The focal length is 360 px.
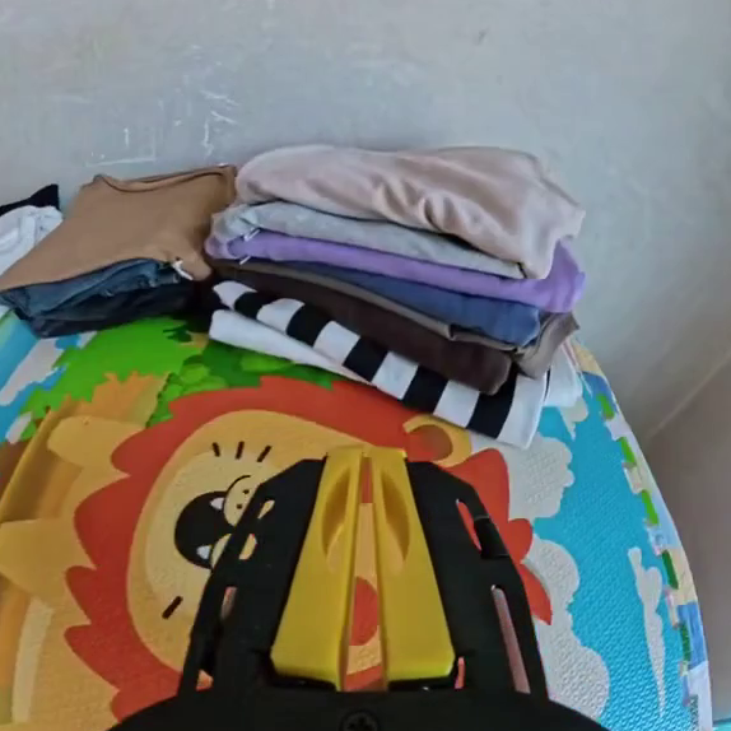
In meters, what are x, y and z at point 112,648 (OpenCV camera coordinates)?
(-0.173, 0.176, 0.150)

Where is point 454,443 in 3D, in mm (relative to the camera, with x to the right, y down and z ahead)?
(85, 72, 330)

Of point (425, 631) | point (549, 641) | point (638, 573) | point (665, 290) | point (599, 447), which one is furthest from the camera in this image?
point (665, 290)

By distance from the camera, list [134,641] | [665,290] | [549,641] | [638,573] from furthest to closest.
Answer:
[665,290]
[638,573]
[549,641]
[134,641]

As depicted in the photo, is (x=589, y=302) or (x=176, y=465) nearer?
(x=176, y=465)

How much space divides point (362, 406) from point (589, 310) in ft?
2.278

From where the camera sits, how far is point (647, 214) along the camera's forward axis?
587 mm

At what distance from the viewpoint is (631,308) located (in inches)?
29.21

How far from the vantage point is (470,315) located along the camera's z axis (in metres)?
0.320

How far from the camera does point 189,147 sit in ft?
1.840

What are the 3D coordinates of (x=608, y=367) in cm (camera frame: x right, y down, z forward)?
(67.0, -2.7, 87.5)

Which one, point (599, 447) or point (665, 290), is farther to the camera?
point (665, 290)

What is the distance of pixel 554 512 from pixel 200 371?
0.381 metres

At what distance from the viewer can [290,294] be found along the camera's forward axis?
364 mm

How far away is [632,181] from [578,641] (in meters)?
0.767

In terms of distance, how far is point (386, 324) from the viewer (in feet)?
1.131

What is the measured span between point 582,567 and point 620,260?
69.4cm

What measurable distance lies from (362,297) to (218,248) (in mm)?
160

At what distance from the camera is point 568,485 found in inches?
12.12

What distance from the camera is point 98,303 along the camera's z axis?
1.248 ft

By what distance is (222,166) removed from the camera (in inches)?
20.55

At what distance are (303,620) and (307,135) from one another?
0.680 meters

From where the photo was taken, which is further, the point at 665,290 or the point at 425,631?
the point at 665,290
